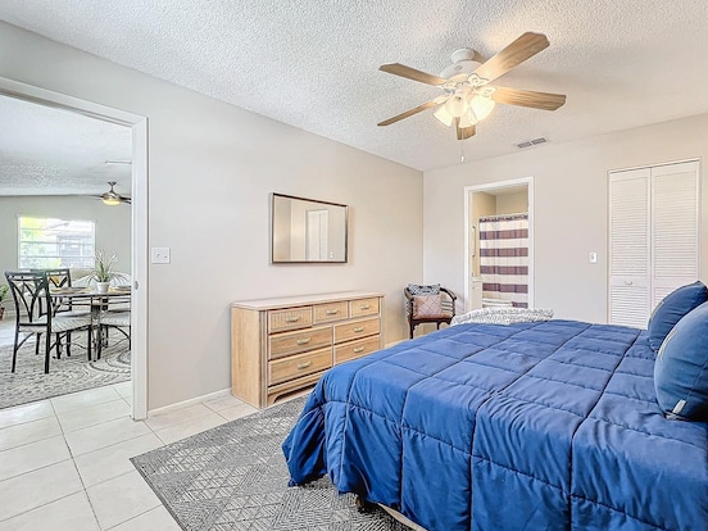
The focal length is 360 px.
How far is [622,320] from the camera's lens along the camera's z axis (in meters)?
3.41

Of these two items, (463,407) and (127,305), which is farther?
(127,305)

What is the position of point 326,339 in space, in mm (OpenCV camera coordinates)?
(-235, 663, 3222)

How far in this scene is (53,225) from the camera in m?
7.73

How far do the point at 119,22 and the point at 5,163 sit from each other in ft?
14.5

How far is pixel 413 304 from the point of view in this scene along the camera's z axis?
14.9ft

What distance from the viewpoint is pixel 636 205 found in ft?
10.9

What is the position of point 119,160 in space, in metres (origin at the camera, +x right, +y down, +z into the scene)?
(-3.11, -1.40, 5.00)

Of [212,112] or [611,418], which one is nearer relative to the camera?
[611,418]

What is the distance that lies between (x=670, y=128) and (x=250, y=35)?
144 inches

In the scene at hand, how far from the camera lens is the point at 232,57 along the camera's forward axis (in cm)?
237

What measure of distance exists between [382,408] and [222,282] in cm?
209

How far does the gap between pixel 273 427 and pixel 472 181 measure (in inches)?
146

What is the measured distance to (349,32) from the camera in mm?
2064

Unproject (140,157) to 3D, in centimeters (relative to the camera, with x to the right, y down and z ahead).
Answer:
(-148, -76, 261)

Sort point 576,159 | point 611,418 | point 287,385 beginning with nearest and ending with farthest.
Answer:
point 611,418, point 287,385, point 576,159

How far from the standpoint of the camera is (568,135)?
11.7 ft

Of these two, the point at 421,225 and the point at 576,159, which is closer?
the point at 576,159

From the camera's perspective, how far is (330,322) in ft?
10.7

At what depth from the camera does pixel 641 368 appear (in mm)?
1407

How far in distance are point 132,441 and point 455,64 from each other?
304 centimetres

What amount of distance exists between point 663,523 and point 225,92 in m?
3.34

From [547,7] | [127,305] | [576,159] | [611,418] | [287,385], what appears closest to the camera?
[611,418]
